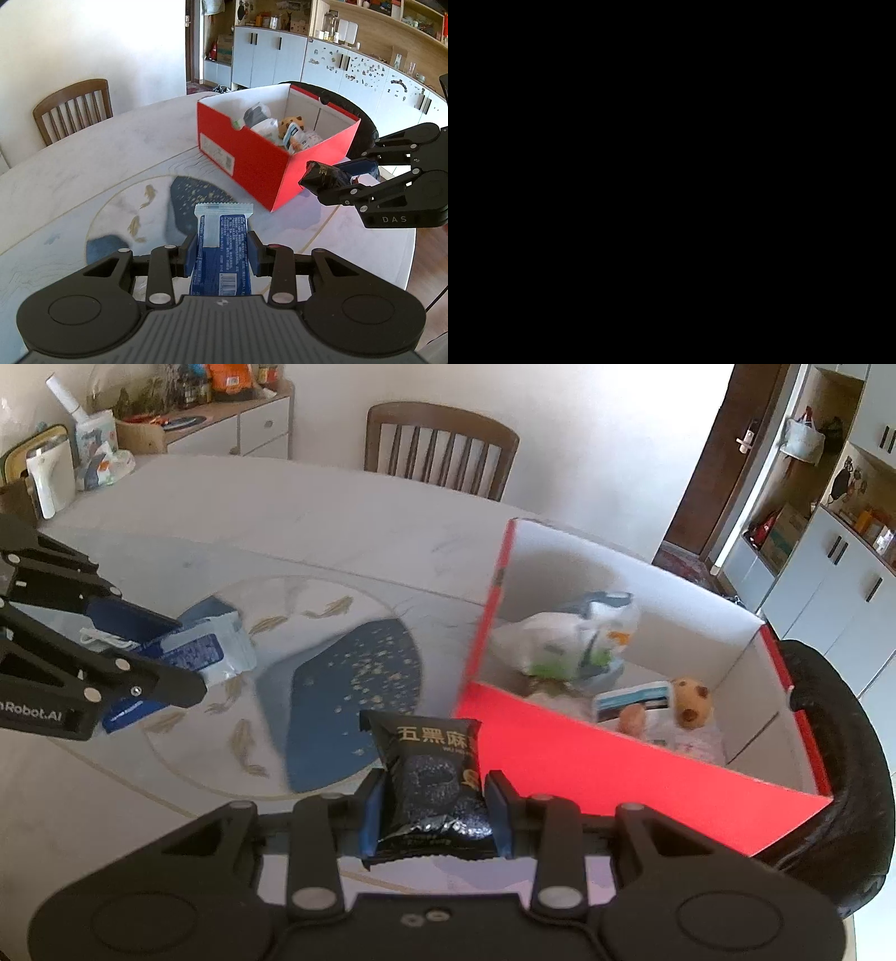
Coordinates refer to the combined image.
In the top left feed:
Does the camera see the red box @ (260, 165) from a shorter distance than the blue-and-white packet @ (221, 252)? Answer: no
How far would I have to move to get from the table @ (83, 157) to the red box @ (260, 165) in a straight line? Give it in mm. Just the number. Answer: 388
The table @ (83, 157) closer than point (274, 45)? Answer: yes
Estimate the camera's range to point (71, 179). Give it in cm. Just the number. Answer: 35.1
